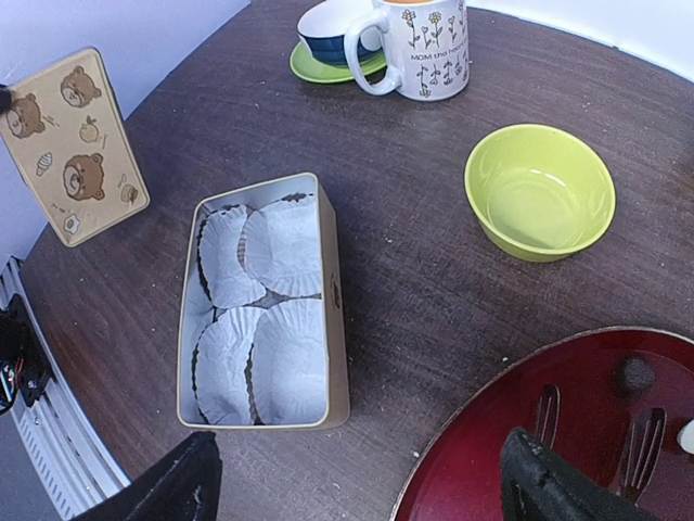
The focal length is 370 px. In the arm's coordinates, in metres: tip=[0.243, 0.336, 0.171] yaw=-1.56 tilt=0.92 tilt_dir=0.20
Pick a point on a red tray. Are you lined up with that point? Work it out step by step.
Red tray: pixel (453, 483)
Spot straight below the gripper: (414, 443)
Gap right in the image ≈ 0.026 m
Gap up in the image ≈ -0.030 m
Image right, in the arm's axes = (cos(yaw), sin(yaw)) = (cos(-1.56), sin(-1.56)) = (0.011, -1.000)
Image up, in the arm's axes = (-sin(yaw), cos(yaw)) = (1.000, 0.011)
Move = gap right * image right + gap up * image up = 0.026 * (0.011, -1.000) + (-0.030) * (1.000, 0.011) = (-0.030, -0.026) m
Target = tip + move = (0.243, 0.336) + (-0.030, -0.026) = (0.213, 0.310) m
Distance to move = sqrt((-0.030)^2 + (-0.026)^2) = 0.040 m
Lined up (within 0.02 m)? 0.040 >= 0.02, so no
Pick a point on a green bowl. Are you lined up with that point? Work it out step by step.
Green bowl: pixel (538, 185)
Spot straight below the gripper: (414, 443)
Gap right in the image ≈ 0.122 m
Gap up in the image ≈ 0.185 m
Image right, in the arm's axes = (cos(yaw), sin(yaw)) = (cos(-1.56), sin(-1.56)) = (0.011, -1.000)
Image up, in the arm's axes = (-sin(yaw), cos(yaw)) = (1.000, 0.011)
Move = gap right * image right + gap up * image up = 0.122 * (0.011, -1.000) + 0.185 * (1.000, 0.011) = (0.186, -0.120) m
Target = tip + move = (0.243, 0.336) + (0.186, -0.120) = (0.429, 0.216) m
Distance to move = sqrt(0.186^2 + (-0.120)^2) = 0.221 m
Lined up (within 0.02 m)? 0.221 >= 0.02, so no
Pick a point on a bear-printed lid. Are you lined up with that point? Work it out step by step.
Bear-printed lid: pixel (61, 129)
Spot straight below the gripper: (414, 443)
Gap right in the image ≈ -0.279 m
Gap up in the image ≈ 0.234 m
Image right, in the arm's axes = (cos(yaw), sin(yaw)) = (cos(-1.56), sin(-1.56)) = (0.011, -1.000)
Image up, in the arm's axes = (-sin(yaw), cos(yaw)) = (1.000, 0.011)
Move = gap right * image right + gap up * image up = -0.279 * (0.011, -1.000) + 0.234 * (1.000, 0.011) = (0.231, 0.282) m
Target = tip + move = (0.243, 0.336) + (0.231, 0.282) = (0.474, 0.618) m
Distance to move = sqrt(0.231^2 + 0.282^2) = 0.365 m
Lined up (within 0.02 m)? 0.365 >= 0.02, so no
